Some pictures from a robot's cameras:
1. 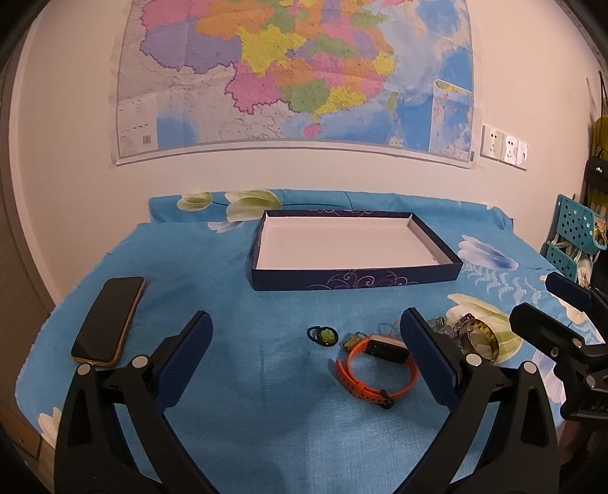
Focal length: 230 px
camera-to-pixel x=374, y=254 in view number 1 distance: 36 centimetres
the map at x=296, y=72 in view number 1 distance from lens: 38 centimetres
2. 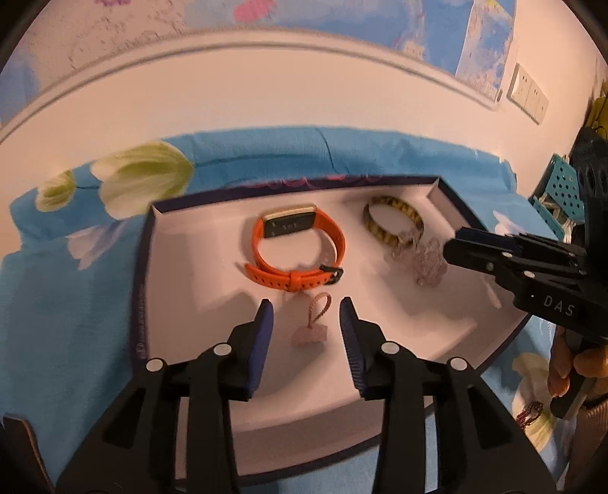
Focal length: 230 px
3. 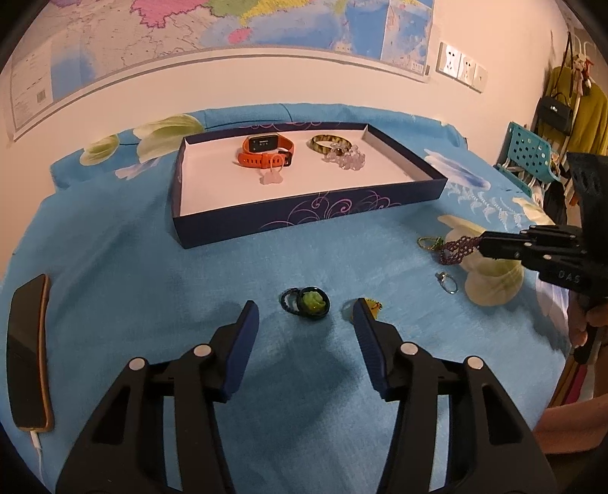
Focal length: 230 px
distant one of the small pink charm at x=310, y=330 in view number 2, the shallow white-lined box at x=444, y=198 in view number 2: the shallow white-lined box
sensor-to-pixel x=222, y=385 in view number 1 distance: 16 centimetres
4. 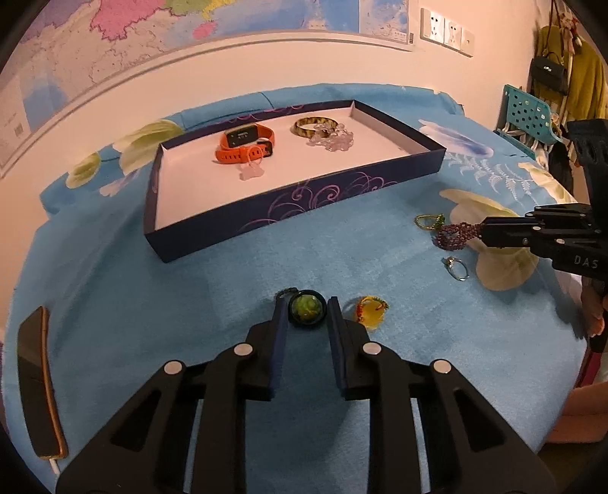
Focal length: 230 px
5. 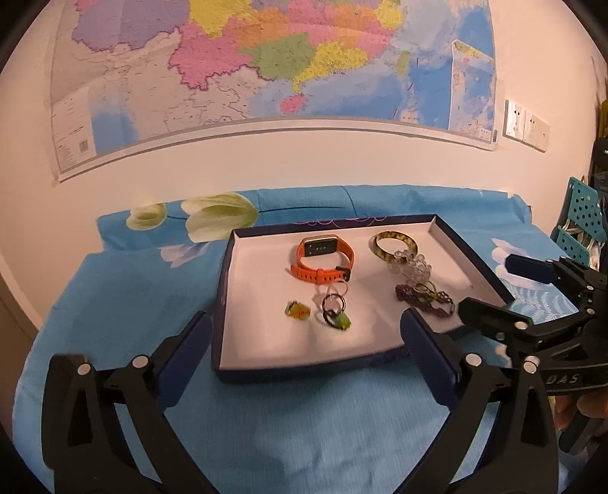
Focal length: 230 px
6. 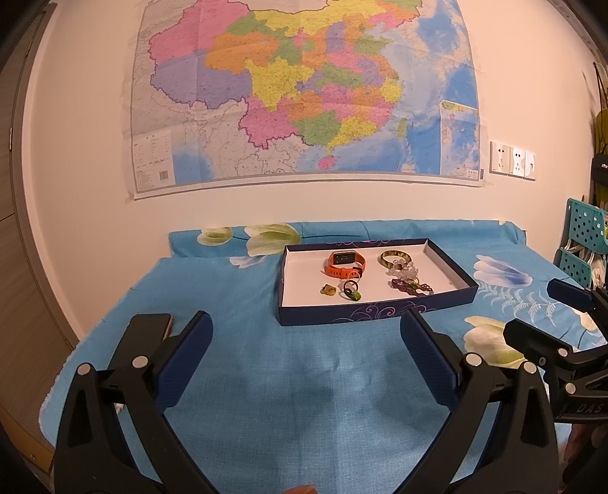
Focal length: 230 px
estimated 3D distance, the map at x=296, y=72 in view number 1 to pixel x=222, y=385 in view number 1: 52 centimetres
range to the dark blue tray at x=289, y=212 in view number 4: 18 centimetres
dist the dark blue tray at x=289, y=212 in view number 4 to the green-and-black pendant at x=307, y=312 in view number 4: 8 centimetres
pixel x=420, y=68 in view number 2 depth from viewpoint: 21 centimetres
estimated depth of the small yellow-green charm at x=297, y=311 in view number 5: 21 centimetres
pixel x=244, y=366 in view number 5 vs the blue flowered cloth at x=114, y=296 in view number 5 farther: the blue flowered cloth at x=114, y=296 in view number 5
